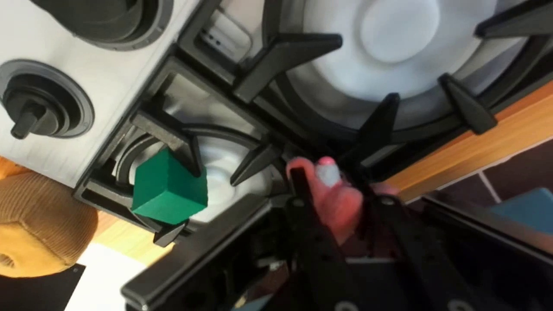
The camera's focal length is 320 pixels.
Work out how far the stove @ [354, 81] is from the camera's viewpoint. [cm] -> ~14.7 cm
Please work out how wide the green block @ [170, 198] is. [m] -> ~0.044 m
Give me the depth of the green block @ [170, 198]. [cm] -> ~16.8 cm
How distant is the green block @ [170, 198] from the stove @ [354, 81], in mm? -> ~111 mm
